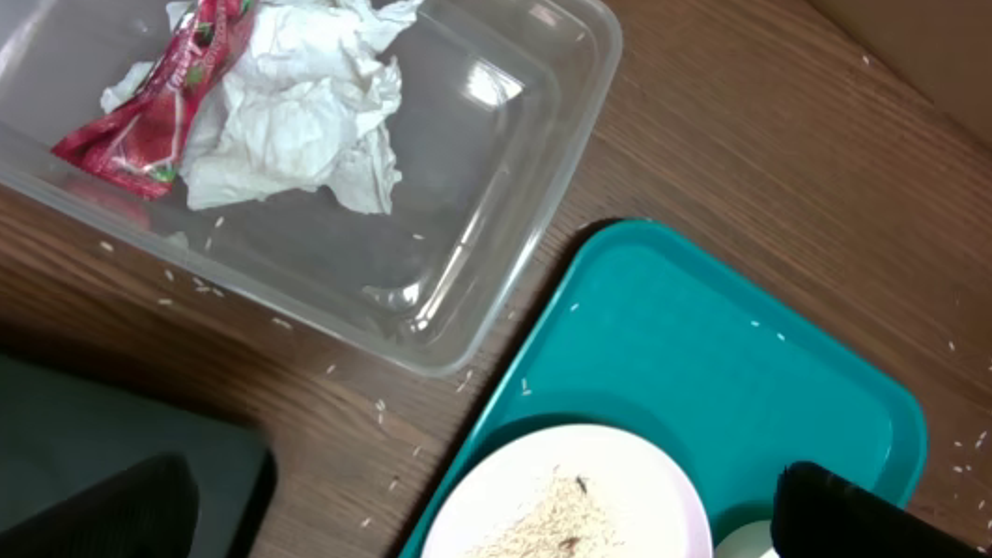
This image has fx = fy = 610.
Input: In photo terms, if a rope tied to the red wrapper is pulled leftwards, does the red wrapper move toward the centre or away from the centre?
Output: away from the centre
Input: Suppose a bug flipped the camera feed horizontally. Would the red wrapper then show up to the right or left of the crumpled tissue?
Output: right
Input: Suppose I mirror this picture across its vertical axis. Would the crumpled tissue then appear on the left or right?
Output: right
